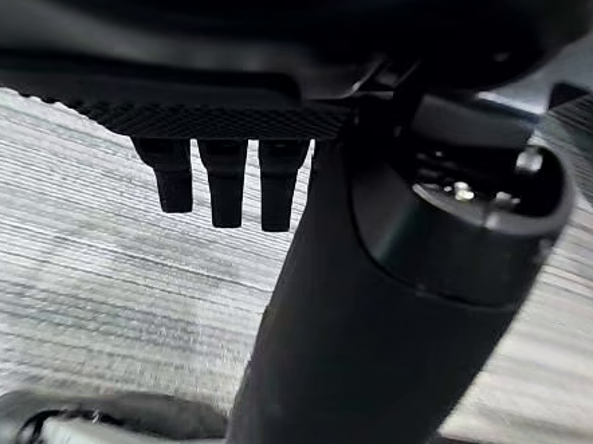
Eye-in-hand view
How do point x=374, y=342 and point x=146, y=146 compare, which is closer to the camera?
Point x=374, y=342

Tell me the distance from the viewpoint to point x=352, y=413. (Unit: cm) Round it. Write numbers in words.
Seven centimetres

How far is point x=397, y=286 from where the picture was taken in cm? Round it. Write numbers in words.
Six centimetres

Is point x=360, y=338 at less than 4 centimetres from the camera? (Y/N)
N

